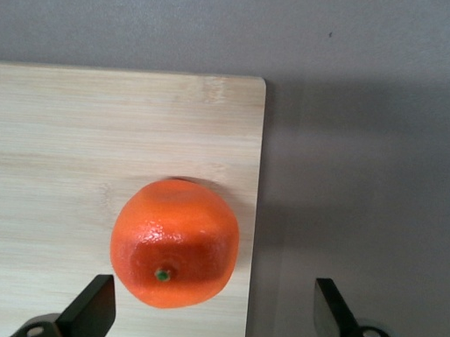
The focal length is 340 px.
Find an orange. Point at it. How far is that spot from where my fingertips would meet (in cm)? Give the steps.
Where the fingertips would meet: pixel (215, 296), depth ~ 16.4 cm
Orange: pixel (174, 241), depth ~ 18.0 cm
Ahead = object depth - fingertip depth = 18.0 - 16.4 = 1.6 cm
Right of the fingertips ~ -2.2 cm
Down from the fingertips ~ -2.4 cm
Total distance = sqrt(ahead**2 + right**2 + down**2) = sqrt(1.6**2 + (-2.2)**2 + (-2.4)**2) = 3.6 cm
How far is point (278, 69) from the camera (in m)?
0.213
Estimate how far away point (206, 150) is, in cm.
21.7
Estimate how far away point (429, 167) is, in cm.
23.2
